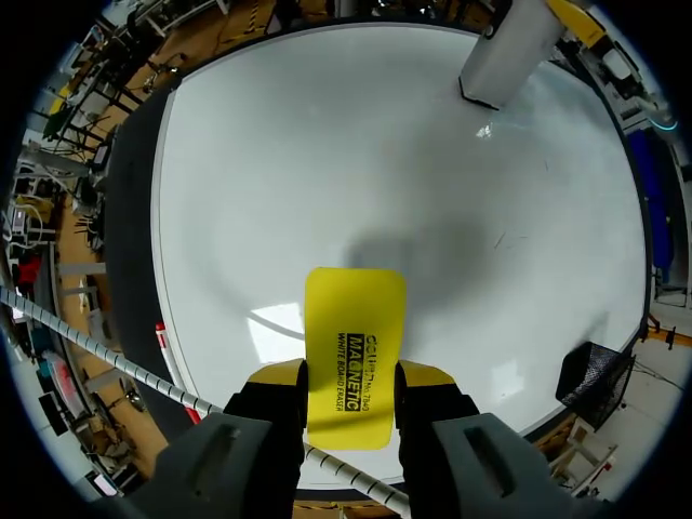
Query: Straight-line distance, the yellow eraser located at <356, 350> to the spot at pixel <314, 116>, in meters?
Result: Somewhere around 0.195 meters.
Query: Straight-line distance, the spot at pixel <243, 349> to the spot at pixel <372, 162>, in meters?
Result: Somewhere around 0.198 meters.
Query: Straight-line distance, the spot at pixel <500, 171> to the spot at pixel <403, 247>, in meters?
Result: Somewhere around 0.128 meters.
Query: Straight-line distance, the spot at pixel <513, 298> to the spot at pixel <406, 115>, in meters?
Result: Somewhere around 0.199 meters.
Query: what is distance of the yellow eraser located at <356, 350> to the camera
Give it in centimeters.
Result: Roughly 10.3 centimeters.
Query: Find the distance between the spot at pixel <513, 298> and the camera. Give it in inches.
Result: Its depth is about 6.9 inches.
